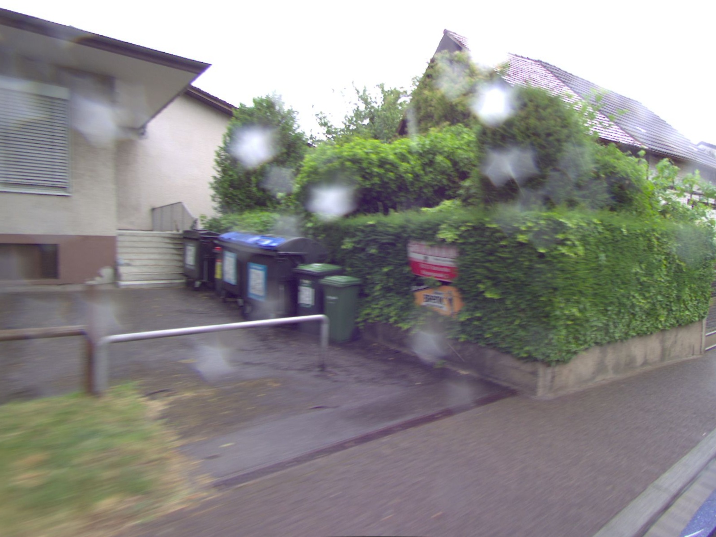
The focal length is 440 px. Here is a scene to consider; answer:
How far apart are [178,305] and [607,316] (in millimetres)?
7170

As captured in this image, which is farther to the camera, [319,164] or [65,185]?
[65,185]

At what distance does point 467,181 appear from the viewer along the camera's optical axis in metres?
6.24

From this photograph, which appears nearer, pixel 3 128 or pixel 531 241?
pixel 531 241

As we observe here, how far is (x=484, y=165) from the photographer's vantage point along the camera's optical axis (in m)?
5.13

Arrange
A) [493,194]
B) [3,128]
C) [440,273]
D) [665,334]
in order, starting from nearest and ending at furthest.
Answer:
1. [493,194]
2. [440,273]
3. [665,334]
4. [3,128]

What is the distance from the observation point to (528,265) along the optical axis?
15.0 feet

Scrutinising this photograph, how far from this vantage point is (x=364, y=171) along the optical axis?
763 cm

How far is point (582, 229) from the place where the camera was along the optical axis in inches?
179

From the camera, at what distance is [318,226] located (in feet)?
26.6

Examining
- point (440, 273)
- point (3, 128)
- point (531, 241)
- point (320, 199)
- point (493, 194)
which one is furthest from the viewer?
point (3, 128)

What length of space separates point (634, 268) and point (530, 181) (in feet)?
5.75

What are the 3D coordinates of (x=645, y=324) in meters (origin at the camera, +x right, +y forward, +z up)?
(3.83, 5.76, -0.71)

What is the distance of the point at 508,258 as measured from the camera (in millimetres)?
4755

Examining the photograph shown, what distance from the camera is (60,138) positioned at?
10383mm

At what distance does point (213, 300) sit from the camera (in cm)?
921

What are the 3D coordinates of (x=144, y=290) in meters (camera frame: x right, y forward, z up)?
(-4.66, 9.97, -0.45)

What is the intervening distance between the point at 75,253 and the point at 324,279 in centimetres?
726

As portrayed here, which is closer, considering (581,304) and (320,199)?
(581,304)

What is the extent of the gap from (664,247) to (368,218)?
13.6ft

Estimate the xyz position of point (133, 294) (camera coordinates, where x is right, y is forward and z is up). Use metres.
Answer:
(-4.63, 9.42, -0.52)

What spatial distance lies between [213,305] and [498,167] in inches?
238

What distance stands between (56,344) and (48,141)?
22.2ft
